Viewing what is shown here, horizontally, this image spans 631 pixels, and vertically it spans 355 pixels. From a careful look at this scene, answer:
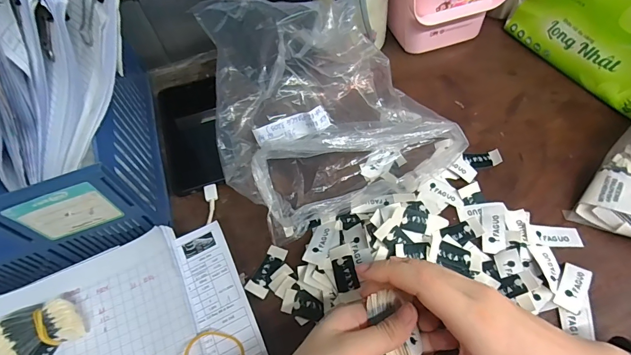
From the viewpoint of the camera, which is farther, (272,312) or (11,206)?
(272,312)

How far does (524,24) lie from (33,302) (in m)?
0.586

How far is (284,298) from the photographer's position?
31.9cm

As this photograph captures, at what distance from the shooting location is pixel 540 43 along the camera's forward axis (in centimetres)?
43.4

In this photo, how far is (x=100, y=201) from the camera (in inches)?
11.13

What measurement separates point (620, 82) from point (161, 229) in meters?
0.478

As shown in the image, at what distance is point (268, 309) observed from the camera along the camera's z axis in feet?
1.043

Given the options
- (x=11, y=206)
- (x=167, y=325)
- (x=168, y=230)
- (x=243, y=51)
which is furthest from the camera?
(x=243, y=51)

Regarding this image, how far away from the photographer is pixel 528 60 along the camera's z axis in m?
0.443

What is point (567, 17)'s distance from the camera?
1.311 ft

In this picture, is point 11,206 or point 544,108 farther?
point 544,108

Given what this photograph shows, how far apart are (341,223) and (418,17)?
0.258 meters

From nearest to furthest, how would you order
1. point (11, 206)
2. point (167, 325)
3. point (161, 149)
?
point (11, 206) → point (167, 325) → point (161, 149)

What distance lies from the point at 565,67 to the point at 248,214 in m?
0.397

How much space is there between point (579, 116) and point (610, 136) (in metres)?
0.036

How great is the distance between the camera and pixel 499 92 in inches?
16.70

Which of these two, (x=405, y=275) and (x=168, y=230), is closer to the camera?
(x=405, y=275)

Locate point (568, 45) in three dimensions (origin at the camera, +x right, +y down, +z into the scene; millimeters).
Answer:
(284, -148, 405)

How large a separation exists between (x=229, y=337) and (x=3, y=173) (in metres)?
0.204

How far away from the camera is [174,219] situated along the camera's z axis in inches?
14.74

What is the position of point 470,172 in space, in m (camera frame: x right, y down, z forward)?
(0.157, -0.005, 0.367)

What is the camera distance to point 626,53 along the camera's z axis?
0.367 meters

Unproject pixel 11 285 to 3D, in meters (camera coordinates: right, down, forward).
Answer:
(-0.260, 0.093, 0.322)
